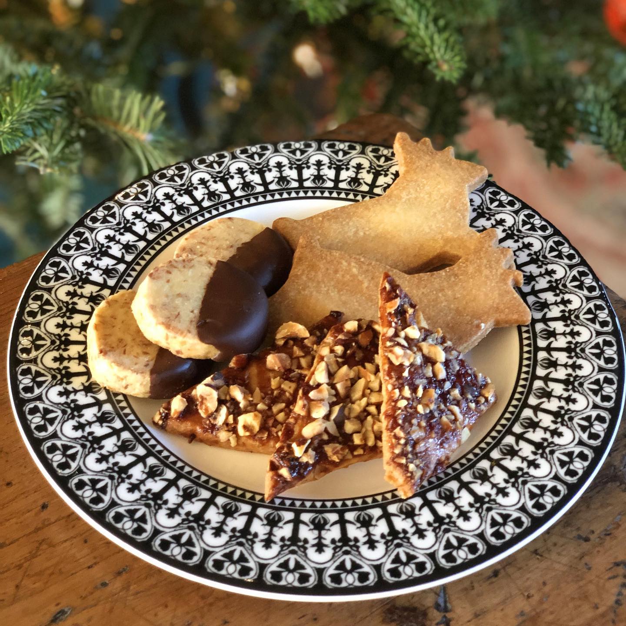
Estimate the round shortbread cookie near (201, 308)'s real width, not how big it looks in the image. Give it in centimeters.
roughly 4.6 centimeters
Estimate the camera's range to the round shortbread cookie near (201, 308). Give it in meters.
roughly 0.343 meters
